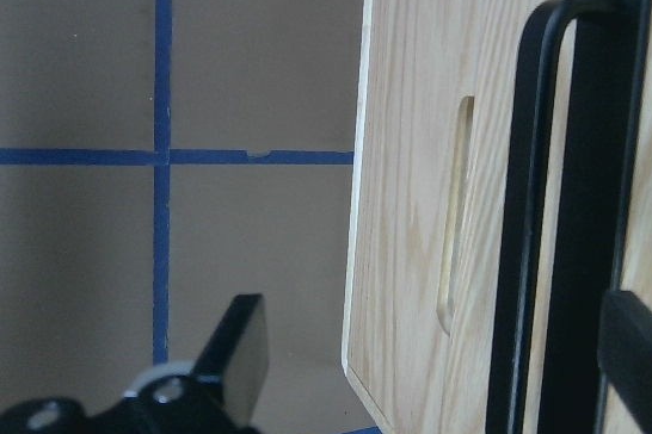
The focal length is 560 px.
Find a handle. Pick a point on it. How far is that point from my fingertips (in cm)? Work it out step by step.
Where the fingertips would meet: at (432, 310), depth ≈ 15.9 cm
Handle: at (611, 4), depth ≈ 17.7 cm
Ahead = object depth - fingertip depth = 17.7 - 15.9 = 1.8 cm
Right of the fingertips ≈ 5.8 cm
Down from the fingertips ≈ -9.3 cm
Distance = √(ahead² + right² + down²) = √(1.8² + 5.8² + (-9.3)²) = 11.1 cm
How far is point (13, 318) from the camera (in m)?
0.345
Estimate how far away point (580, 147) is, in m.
0.188
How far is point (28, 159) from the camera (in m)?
0.332
